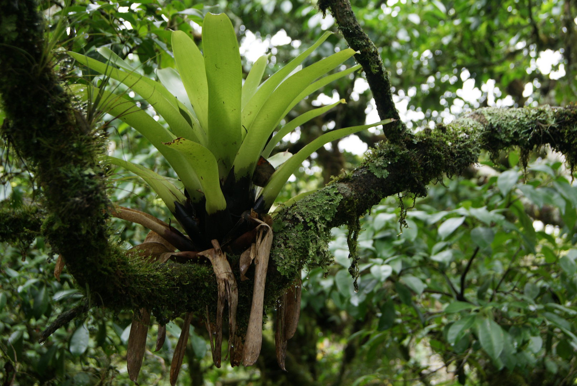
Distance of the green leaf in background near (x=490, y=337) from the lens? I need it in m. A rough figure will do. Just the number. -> 1.10
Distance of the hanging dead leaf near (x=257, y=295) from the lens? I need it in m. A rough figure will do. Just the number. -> 0.62
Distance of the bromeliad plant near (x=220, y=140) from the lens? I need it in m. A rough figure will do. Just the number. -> 0.71
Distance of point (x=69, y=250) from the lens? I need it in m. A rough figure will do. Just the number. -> 0.53
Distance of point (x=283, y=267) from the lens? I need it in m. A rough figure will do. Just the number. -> 0.65
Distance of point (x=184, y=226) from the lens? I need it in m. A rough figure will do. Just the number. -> 0.73
